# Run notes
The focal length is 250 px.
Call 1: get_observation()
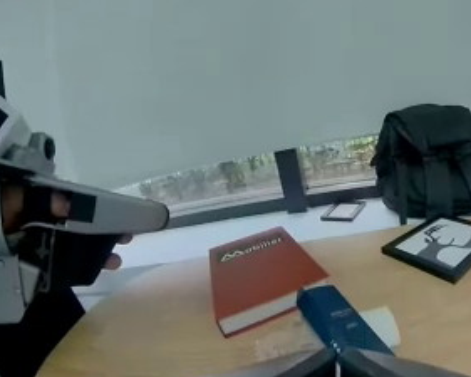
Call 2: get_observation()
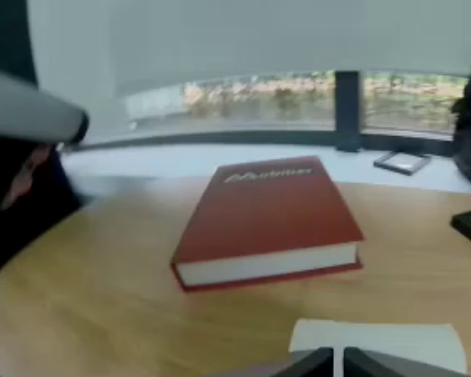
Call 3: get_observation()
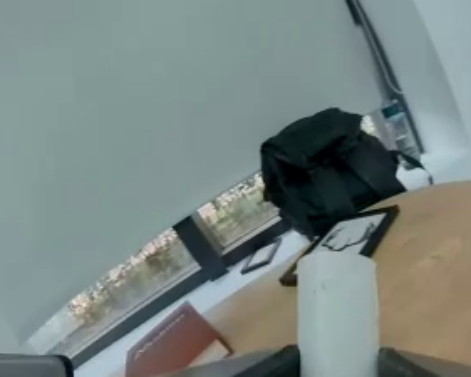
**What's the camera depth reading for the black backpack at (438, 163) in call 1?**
Approx. 53.4cm

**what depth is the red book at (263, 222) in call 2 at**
Approx. 25.0cm

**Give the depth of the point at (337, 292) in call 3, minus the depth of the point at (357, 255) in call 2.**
-12.1cm

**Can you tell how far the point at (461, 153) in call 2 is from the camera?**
Approx. 41.6cm

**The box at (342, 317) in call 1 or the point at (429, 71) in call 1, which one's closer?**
The box at (342, 317) in call 1

